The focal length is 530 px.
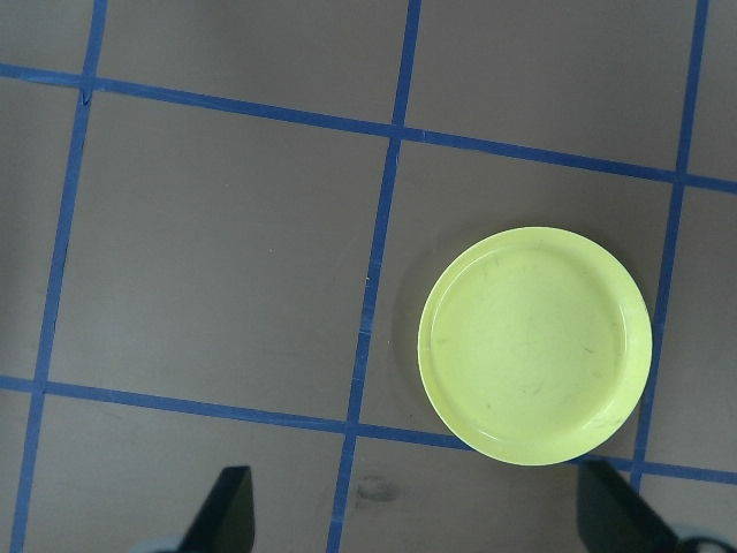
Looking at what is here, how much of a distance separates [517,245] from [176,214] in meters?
0.266

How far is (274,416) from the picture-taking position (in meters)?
0.419

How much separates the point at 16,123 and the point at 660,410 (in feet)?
1.825

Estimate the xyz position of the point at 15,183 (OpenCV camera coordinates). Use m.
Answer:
(-0.273, -0.070, 0.406)

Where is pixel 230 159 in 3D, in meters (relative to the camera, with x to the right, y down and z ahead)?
(-0.110, -0.090, 0.414)

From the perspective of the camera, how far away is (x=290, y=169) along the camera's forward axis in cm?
41.6

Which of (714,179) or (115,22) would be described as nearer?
(115,22)

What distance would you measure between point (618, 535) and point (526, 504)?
1.117 ft

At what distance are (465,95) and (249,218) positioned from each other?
0.196 meters

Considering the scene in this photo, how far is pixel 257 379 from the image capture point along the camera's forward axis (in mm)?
417

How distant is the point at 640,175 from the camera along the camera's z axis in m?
0.430

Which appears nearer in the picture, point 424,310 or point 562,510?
point 424,310

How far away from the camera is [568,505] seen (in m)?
0.432

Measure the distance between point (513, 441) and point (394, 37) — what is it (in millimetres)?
332

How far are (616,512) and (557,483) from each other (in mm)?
343

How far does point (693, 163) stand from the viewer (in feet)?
1.419

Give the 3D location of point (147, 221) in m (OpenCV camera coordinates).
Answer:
(-0.174, -0.042, 0.411)

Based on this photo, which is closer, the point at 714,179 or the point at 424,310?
the point at 424,310

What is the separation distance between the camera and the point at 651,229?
0.432 m

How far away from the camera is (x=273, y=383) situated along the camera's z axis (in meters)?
0.418

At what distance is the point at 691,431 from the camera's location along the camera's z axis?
436 millimetres
